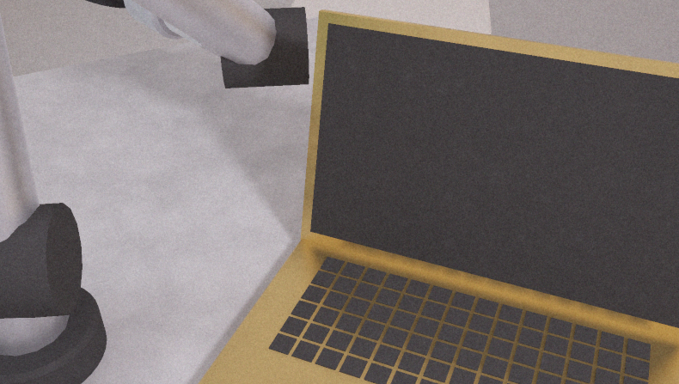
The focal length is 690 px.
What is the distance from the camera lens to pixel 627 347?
20.24 inches

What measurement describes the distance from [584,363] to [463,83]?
22.4 centimetres

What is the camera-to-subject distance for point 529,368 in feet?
1.642

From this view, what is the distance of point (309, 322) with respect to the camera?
21.17 inches

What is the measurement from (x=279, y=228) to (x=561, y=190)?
26.2cm

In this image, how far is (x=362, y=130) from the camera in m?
0.564

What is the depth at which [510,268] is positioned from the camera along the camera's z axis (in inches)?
21.81

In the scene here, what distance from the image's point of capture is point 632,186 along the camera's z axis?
1.637ft

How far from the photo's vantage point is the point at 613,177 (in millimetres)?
502

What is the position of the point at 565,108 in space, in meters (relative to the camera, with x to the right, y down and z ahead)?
(0.163, -0.060, 0.499)

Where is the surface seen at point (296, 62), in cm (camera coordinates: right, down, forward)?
(-4.1, -12.4, 66.0)

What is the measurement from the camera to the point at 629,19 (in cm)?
265.1

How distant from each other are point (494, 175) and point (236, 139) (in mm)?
343

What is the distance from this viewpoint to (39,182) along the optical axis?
0.714 meters

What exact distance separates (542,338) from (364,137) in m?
0.209

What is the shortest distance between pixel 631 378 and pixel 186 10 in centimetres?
43.7

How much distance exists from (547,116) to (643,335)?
183 millimetres

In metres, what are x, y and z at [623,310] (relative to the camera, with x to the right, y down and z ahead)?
(0.218, 0.091, 0.531)
